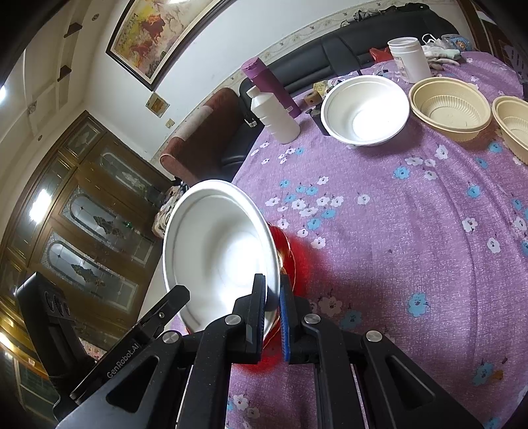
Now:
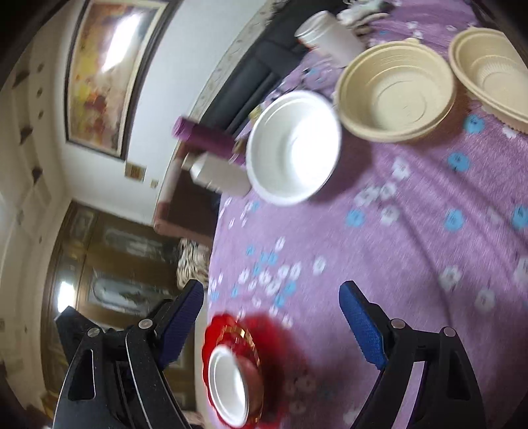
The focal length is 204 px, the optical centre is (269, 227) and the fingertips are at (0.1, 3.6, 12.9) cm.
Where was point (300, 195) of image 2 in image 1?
[361, 143]
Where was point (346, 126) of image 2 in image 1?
[413, 111]
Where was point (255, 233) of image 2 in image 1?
[294, 171]
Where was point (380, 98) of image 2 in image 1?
[437, 110]
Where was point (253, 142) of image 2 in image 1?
[330, 97]
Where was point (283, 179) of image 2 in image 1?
[345, 132]
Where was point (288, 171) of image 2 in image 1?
[349, 130]
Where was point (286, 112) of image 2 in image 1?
[366, 87]
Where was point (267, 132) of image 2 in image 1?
[342, 95]
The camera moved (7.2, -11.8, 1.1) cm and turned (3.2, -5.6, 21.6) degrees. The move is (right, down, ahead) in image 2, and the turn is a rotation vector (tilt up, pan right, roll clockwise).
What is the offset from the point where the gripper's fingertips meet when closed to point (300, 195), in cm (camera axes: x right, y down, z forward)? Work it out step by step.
Match in image 1: (361, 143)
Lens distortion: too large to triangulate
Estimated depth ≈ 23.2 cm
Right of the camera = (x − centre x) × depth ÷ focal length = (300 − 269) × 23.2 ÷ 204 = 3.5 cm
Down from the camera = (y − centre y) × depth ÷ focal length = (195 − 227) × 23.2 ÷ 204 = -3.6 cm
Offset = (right, down, depth) − fingertips = (3.5, -3.6, 23.2) − (0.1, 3.6, 12.9) = (3.4, -7.2, 10.3) cm
Between the fingers? no
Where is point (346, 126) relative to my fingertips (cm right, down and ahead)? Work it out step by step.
Match in image 1: (413, 111)
Lens distortion: too large to triangulate
Estimated depth ≈ 18.6 cm
Right of the camera ≈ 8.1 cm
Down from the camera ≈ -10.6 cm
Offset = (right, down, depth) − fingertips = (8.1, -10.6, 18.6) − (0.1, 3.6, 12.9) = (8.0, -14.2, 5.7) cm
Between the fingers? no
